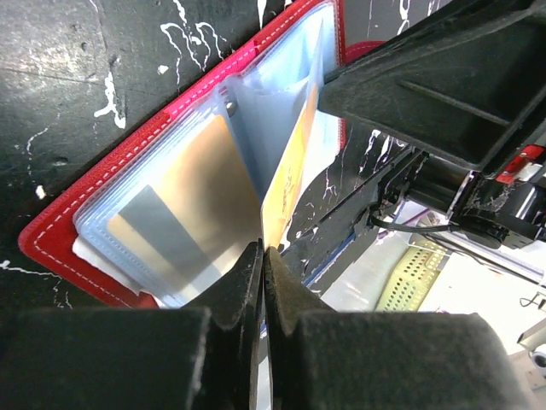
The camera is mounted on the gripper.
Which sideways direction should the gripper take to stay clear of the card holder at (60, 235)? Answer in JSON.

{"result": "right"}

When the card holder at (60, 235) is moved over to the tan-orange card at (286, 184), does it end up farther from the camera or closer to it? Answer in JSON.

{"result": "farther"}

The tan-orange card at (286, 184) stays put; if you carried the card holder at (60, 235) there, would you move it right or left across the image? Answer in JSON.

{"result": "right"}

